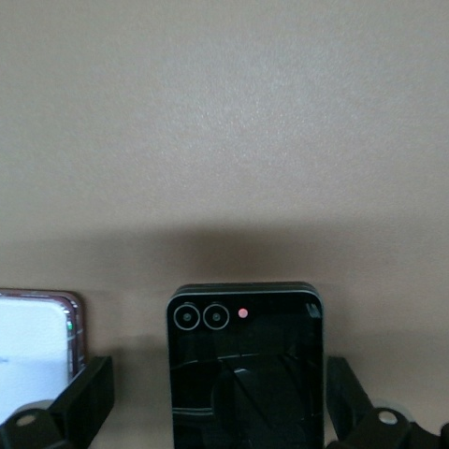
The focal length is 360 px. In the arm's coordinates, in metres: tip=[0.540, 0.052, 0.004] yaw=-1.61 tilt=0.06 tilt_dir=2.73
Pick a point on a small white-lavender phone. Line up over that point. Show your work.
Small white-lavender phone: pixel (12, 343)
Spot straight below the gripper: (220, 365)
Gap right in the picture ≈ -0.096 m
Gap up in the picture ≈ 0.011 m
Picture right, in the arm's axes = (cos(yaw), sin(yaw)) = (cos(-1.61), sin(-1.61)) = (-0.039, -0.999)
Picture up, in the arm's axes = (-sin(yaw), cos(yaw)) = (0.999, -0.039)
Move = gap right * picture right + gap up * picture up = -0.096 * (-0.039, -0.999) + 0.011 * (0.999, -0.039) = (0.015, 0.095) m
New position = tip + move = (0.540, 0.052) + (0.015, 0.095) = (0.555, 0.147) m
Distance to move = sqrt(0.015^2 + 0.095^2) = 0.096 m
Lined up already (within 0.02 m)? 0.096 >= 0.02, so no
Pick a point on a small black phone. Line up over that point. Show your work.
Small black phone: pixel (245, 341)
Spot straight below the gripper: (220, 365)
Gap right in the picture ≈ 0.012 m
Gap up in the picture ≈ 0.016 m
Picture right, in the arm's axes = (cos(yaw), sin(yaw)) = (cos(-1.61), sin(-1.61)) = (-0.039, -0.999)
Picture up, in the arm's axes = (-sin(yaw), cos(yaw)) = (0.999, -0.039)
Move = gap right * picture right + gap up * picture up = 0.012 * (-0.039, -0.999) + 0.016 * (0.999, -0.039) = (0.016, -0.013) m
New position = tip + move = (0.540, 0.052) + (0.016, -0.013) = (0.556, 0.039) m
Distance to move = sqrt(0.016^2 + (-0.013)^2) = 0.021 m
Lined up already (within 0.02 m)? 0.021 >= 0.02, so no
